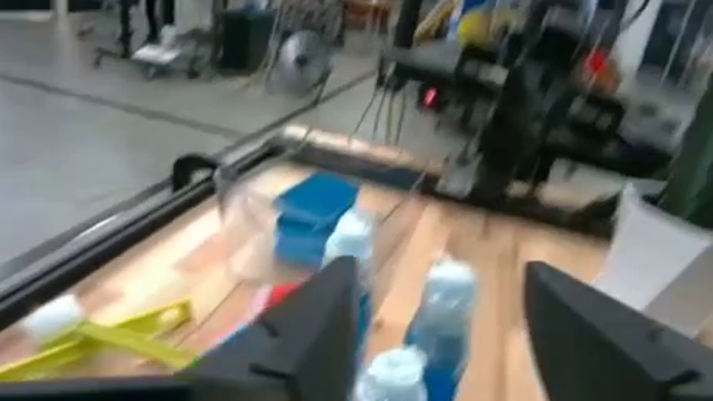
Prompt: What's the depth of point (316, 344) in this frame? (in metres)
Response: 0.072

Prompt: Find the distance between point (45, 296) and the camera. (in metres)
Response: 0.467

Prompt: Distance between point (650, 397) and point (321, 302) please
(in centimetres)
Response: 4.9

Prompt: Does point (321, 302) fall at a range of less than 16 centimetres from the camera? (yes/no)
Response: yes

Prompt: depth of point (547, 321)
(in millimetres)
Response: 89

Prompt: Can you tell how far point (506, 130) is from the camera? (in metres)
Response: 0.719

